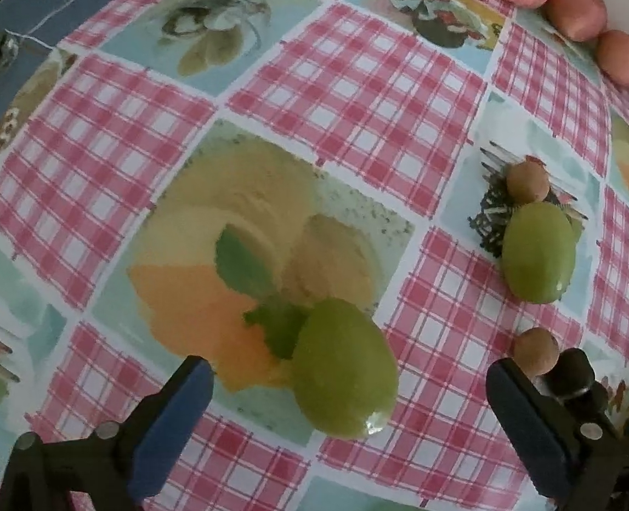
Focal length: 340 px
estimated depth of the surface at (434, 324): 147 mm
estimated depth of the surface at (318, 133): 163 mm
estimated depth of the surface at (440, 487): 127 mm
